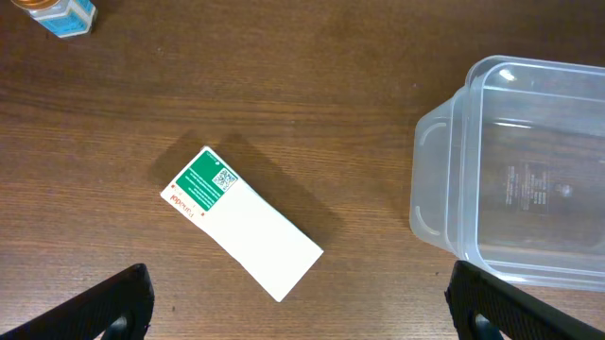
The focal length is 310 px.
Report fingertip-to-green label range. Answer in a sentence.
It's 0.154 m.
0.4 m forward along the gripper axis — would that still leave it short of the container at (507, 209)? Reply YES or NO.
NO
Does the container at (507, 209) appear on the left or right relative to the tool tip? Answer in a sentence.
The answer is right.
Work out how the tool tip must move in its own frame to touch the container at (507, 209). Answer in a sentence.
The gripper should go 0.185 m right, 0.081 m down and 0.163 m forward.
